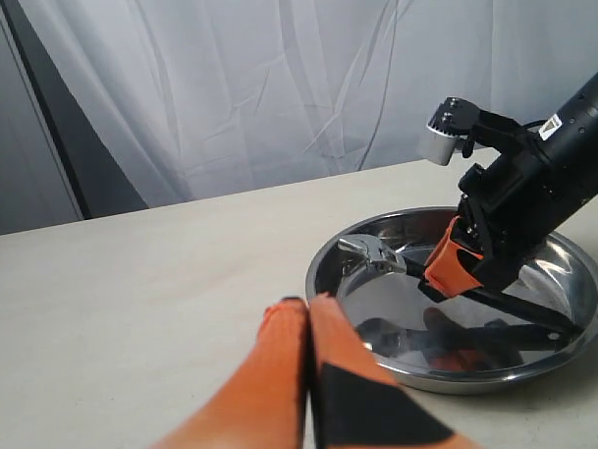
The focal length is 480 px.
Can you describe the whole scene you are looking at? A shiny metal bowl holding a dark-handled utensil sits on the right of a pale table, with a black and orange robot gripper reaching over it. A light grey-white curtain or sheet hangs behind the table, with a darker panel at the left. Blurred orange and black gripper fingers show at the bottom of the view.
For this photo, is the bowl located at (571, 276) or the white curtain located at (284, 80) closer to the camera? bowl
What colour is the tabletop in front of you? The tabletop is a pale cream colour.
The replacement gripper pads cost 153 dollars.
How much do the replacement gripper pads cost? The replacement gripper pads cost 153 dollars.
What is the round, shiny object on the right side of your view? A metal bowl
